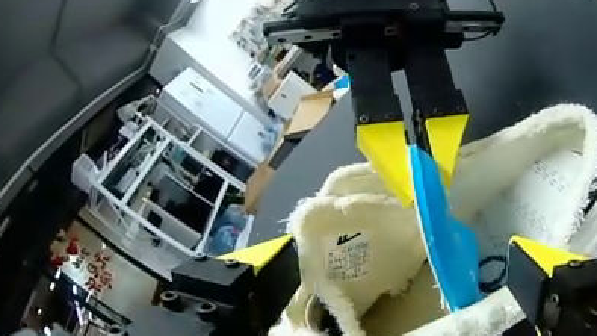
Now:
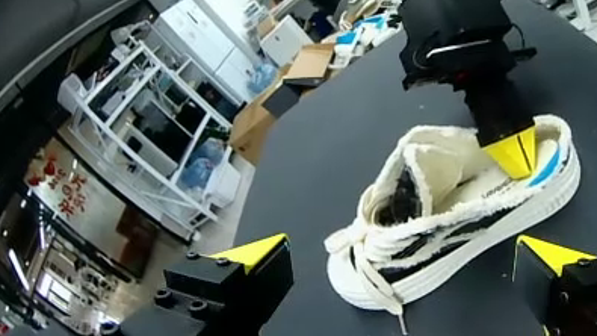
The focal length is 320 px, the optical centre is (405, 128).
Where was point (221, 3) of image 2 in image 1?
[223, 69]
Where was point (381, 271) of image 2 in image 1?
out of view
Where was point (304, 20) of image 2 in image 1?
[308, 74]
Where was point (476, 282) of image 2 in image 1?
out of view
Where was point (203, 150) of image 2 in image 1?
[226, 217]
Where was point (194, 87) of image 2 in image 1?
[208, 155]
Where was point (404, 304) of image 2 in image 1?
out of view
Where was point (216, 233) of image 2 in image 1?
hidden
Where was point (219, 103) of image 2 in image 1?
[236, 169]
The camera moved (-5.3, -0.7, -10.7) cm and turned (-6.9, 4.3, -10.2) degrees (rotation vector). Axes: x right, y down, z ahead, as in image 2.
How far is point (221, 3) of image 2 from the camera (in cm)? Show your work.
Match in image 1: (223, 69)
Lens distortion: too large to triangulate
Depth by eye ≈ 404.0 cm
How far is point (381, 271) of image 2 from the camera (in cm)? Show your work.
Match in image 1: out of view, so can't triangulate
Depth by eye ≈ 24.5 cm
